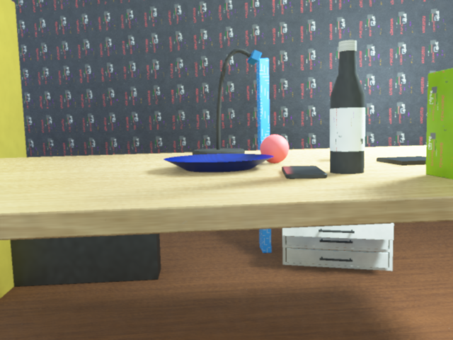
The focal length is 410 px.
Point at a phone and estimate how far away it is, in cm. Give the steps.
Location: (303, 172)
Edges: (283, 172), (325, 172)
Span in the image = 325 − 283 = 42 px
Actual span ≈ 6.9 cm
Depth = focal length × actual span ÷ span in the image = 410 × 6.9 ÷ 42 = 67.4 cm
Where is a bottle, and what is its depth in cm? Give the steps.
Location: (347, 115)
Edges: (330, 107), (364, 107)
Span in the image = 364 − 330 = 34 px
Actual span ≈ 5.8 cm
Depth = focal length × actual span ÷ span in the image = 410 × 5.8 ÷ 34 = 69.9 cm
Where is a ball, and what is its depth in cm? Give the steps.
Location: (274, 148)
Edges: (264, 138), (284, 158)
Span in the image = √((284 − 264)² + (158 − 138)²) = 28 px
Actual span ≈ 6.3 cm
Depth = focal length × actual span ÷ span in the image = 410 × 6.3 ÷ 28 = 92.2 cm
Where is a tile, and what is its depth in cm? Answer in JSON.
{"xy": [403, 160], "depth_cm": 85.8}
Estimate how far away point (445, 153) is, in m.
0.64
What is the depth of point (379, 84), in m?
3.83
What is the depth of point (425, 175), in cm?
68.4
